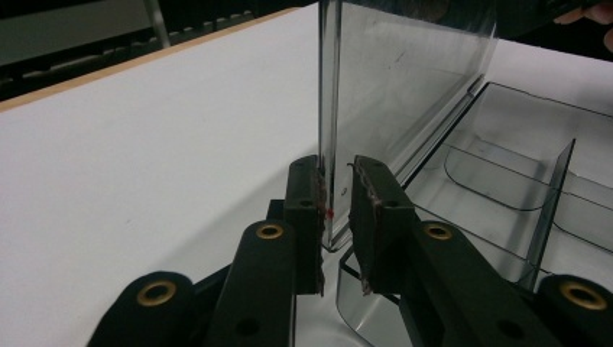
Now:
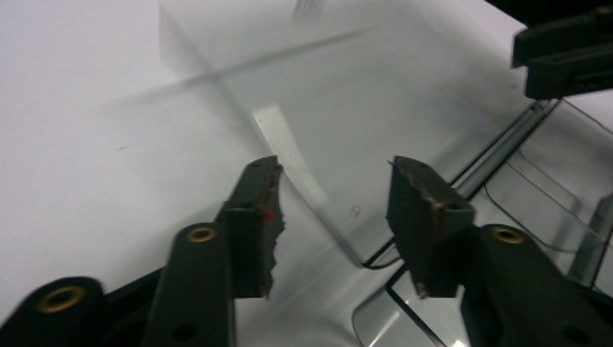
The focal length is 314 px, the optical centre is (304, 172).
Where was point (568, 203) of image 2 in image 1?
[533, 168]
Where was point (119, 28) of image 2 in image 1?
[115, 129]
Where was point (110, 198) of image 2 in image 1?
[124, 261]
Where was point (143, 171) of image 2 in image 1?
[148, 234]
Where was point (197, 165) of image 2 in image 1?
[192, 219]
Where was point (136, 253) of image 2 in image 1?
hidden
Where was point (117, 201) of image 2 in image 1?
[130, 262]
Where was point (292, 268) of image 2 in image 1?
hidden
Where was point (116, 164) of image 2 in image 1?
[126, 233]
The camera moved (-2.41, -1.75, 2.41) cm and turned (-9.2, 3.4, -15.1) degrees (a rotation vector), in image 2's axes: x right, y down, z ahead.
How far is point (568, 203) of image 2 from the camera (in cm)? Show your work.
In image 1: (533, 168)
Lens distortion: small
Without the rotation = (533, 168) rotated by (9.2, -3.4, 15.1) degrees = (506, 174)
Disparity in x = 506 - 568 = -62 px
Pixels from centre = 506 - 304 = 202 px
Depth = (focal length × move right - pixels from centre × move ahead) / disparity = (314 × (-2.41) - 202 × 2.41) / (-62) = (-756.74 - 486.82) / (-62) = -1243.56 / (-62) = 20.1 cm
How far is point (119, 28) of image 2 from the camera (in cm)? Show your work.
In image 1: (115, 129)
Lens distortion: small
Without the rotation = (115, 129) rotated by (9.2, -3.4, 15.1) degrees = (105, 18)
Disparity in x = 105 - 119 = -14 px
Pixels from centre = 105 - 304 = -199 px
Depth = (focal length × move right - pixels from centre × move ahead) / disparity = (314 × (-2.41) - (-199) × 2.41) / (-14) = (-756.74 - (-479.59)) / (-14) = -277.15 / (-14) = 19.8 cm
